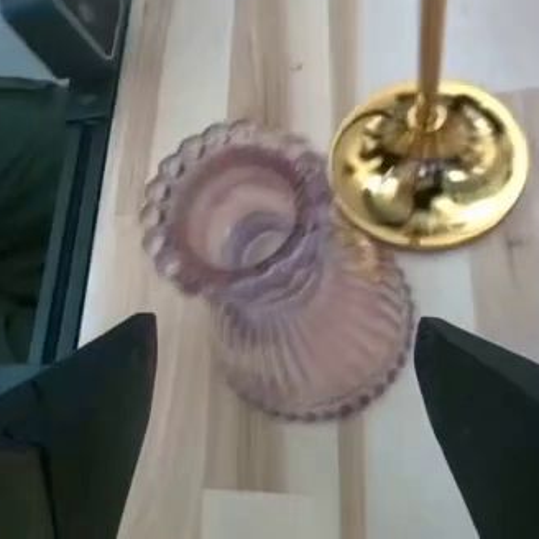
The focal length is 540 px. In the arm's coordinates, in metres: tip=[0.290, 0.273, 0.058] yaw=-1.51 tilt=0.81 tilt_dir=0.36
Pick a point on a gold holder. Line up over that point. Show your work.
Gold holder: pixel (429, 163)
Going straight down, the gripper lands at: (335, 386)
Offset right in the picture ≈ 0.036 m
Offset up in the picture ≈ 0.071 m
Picture right, in the arm's axes = (cos(yaw), sin(yaw)) = (cos(-1.51), sin(-1.51)) = (0.061, -0.998)
Picture up, in the arm's axes = (-sin(yaw), cos(yaw)) = (0.998, 0.061)
Move = offset right · picture right + offset up · picture up = 0.036 · (0.061, -0.998) + 0.071 · (0.998, 0.061) = (0.073, -0.032) m
Target = tip + move = (0.290, 0.273) + (0.073, -0.032) = (0.363, 0.241) m
Length of the move = √(0.073² + (-0.032)²) = 0.080 m
Lined up to begin with (within 0.02 m)? 0.080 ≥ 0.02, so no
